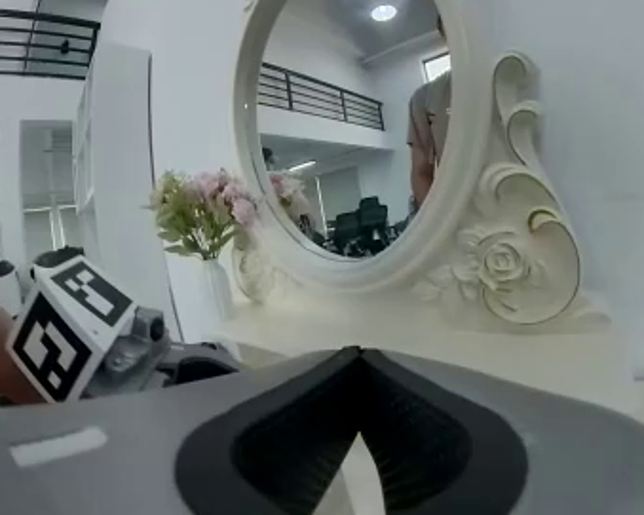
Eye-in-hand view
I'd like the distance from the camera to the spot at 472,149.
A) 5 in
B) 11 in
Answer: B) 11 in
depth check: the spot at 415,130 beyond the spot at 521,234?
A) No
B) Yes
Answer: B) Yes
Is the separation between the spot at 339,375 and the camera under 6 in?
A) No
B) Yes
Answer: B) Yes
What distance separates the spot at 378,175 from the spot at 377,369?
A) 52 in
B) 14 in
C) 7 in
D) 27 in
Answer: B) 14 in
